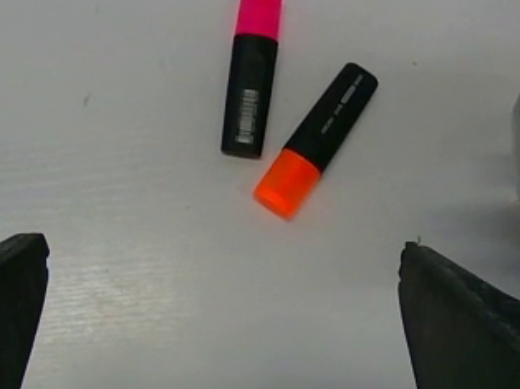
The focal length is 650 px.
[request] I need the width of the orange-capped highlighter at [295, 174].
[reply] 2.5cm
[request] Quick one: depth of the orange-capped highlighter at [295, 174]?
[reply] 36.6cm
